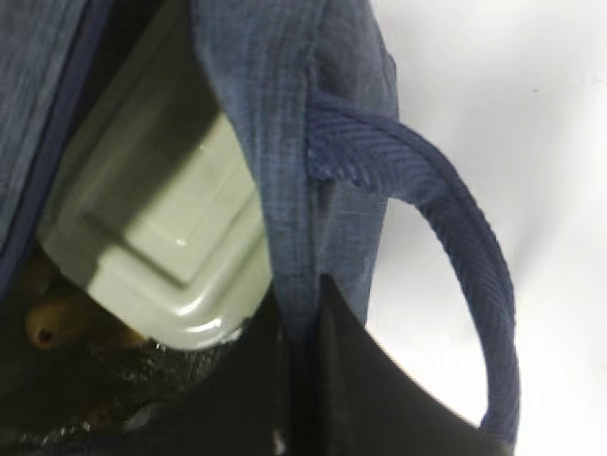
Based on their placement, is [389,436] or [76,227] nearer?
[389,436]

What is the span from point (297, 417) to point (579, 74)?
242 mm

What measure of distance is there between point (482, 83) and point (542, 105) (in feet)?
0.109

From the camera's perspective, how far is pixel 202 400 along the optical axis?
0.068 m

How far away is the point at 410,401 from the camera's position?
0.068 meters

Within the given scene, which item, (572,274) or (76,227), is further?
(572,274)

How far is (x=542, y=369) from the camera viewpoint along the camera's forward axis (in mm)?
240

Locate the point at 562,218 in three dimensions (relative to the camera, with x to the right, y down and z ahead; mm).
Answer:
(134, 4, 244)

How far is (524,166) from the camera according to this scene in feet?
0.822

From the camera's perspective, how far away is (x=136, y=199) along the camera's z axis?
153 mm

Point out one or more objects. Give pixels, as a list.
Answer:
- lid [156,214]
- looped handle [446,247]
- pear [48,323]

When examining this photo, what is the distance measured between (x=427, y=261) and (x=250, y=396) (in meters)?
0.206

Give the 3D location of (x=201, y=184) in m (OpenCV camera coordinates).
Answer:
(-0.034, -0.008, 0.150)

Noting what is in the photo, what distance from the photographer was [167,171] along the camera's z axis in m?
0.151

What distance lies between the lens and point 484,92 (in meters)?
0.259

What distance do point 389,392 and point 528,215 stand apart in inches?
8.19

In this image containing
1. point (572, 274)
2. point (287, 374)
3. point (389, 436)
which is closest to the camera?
point (389, 436)

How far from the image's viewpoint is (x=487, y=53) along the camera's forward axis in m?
0.261
